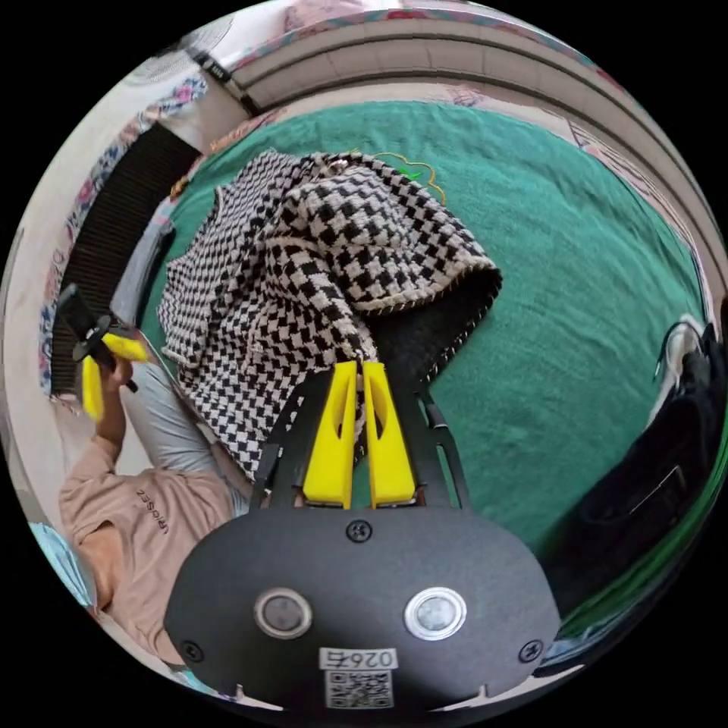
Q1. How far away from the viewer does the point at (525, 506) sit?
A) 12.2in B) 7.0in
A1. B

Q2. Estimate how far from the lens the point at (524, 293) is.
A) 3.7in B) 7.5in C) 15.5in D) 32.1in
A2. B

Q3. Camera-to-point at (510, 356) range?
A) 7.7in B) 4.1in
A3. A

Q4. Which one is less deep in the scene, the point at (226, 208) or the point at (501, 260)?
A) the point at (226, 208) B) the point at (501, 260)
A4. B

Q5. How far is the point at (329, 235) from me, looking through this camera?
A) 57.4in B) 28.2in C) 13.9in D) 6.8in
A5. D

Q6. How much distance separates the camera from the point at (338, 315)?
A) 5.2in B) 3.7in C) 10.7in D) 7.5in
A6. D

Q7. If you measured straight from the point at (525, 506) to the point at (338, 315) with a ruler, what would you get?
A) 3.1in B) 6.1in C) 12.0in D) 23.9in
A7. C

